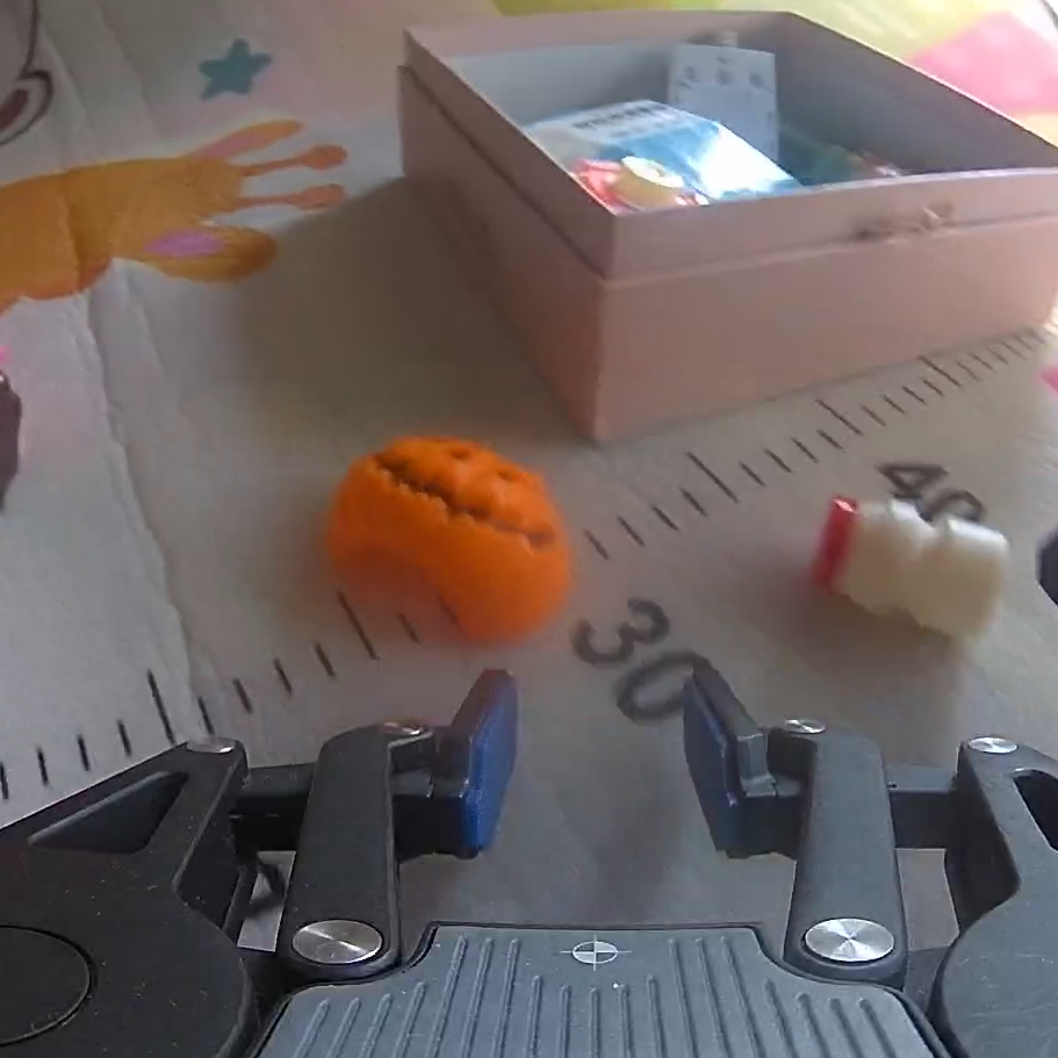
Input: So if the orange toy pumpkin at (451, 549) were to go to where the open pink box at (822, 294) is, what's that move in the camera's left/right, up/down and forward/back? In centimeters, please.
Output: right by 9.5 centimeters, up by 6.7 centimeters, forward by 5.9 centimeters
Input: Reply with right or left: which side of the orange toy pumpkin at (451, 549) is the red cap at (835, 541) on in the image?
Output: right
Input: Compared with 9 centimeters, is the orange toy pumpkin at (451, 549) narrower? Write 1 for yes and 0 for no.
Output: 1
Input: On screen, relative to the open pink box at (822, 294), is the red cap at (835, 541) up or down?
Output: down
